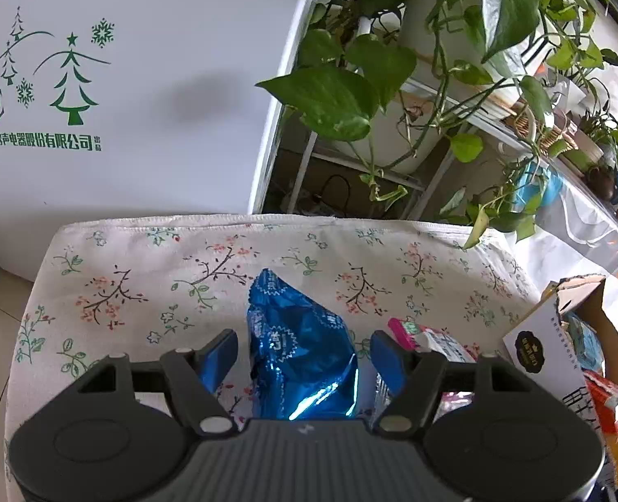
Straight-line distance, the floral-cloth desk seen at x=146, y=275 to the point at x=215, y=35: 18.1 cm.
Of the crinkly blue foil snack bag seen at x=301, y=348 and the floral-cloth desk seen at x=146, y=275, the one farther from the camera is the floral-cloth desk.
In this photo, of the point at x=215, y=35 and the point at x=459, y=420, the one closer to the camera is the point at x=459, y=420.
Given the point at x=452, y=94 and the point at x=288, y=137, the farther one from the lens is the point at x=288, y=137.
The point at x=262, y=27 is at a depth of 16.1 cm.
